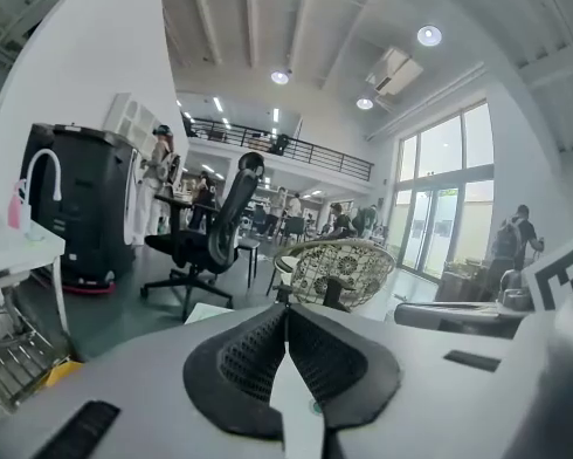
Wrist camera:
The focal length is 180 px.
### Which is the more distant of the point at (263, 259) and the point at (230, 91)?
point at (230, 91)

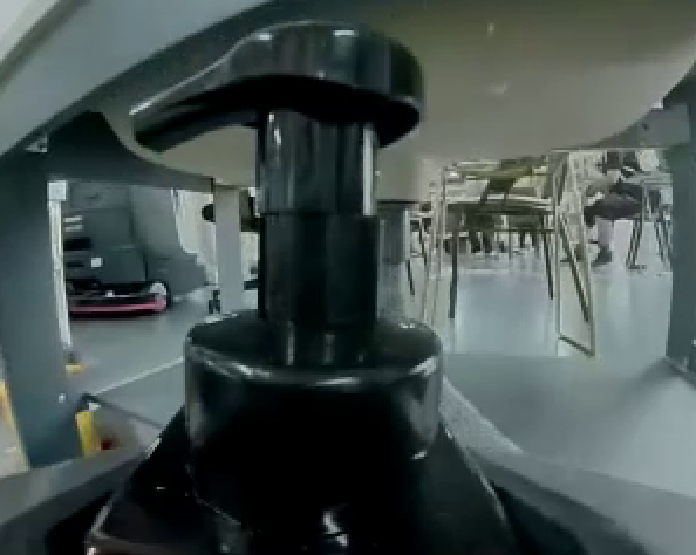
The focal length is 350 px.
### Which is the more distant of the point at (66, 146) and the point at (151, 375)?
point at (151, 375)

